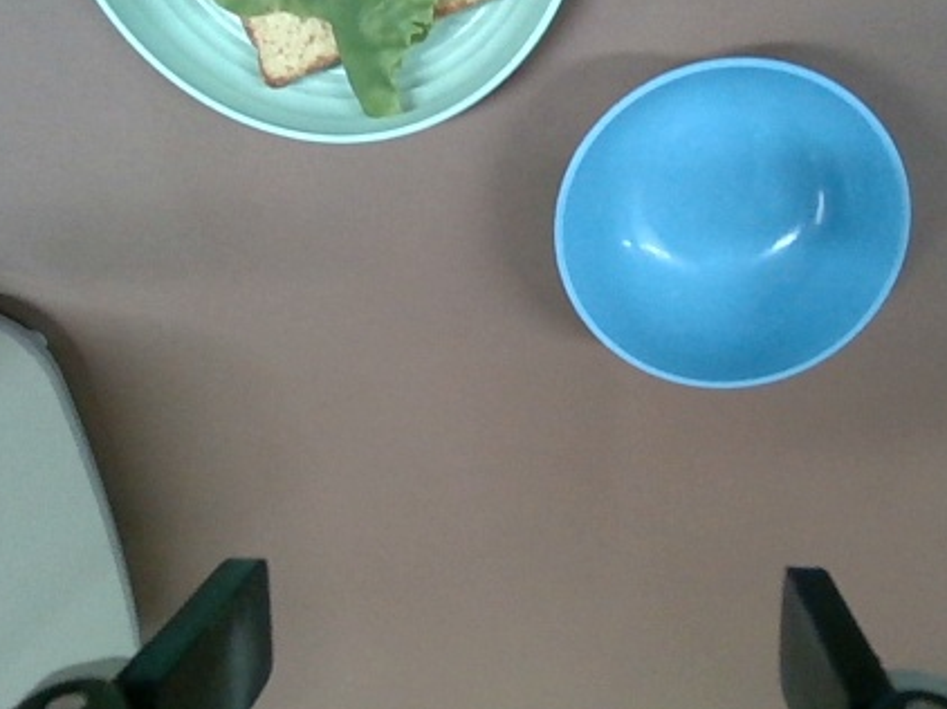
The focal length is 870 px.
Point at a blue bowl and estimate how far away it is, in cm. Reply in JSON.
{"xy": [732, 214], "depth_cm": 37.5}
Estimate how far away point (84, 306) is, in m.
0.416
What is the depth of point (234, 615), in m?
0.136
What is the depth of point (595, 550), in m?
0.471
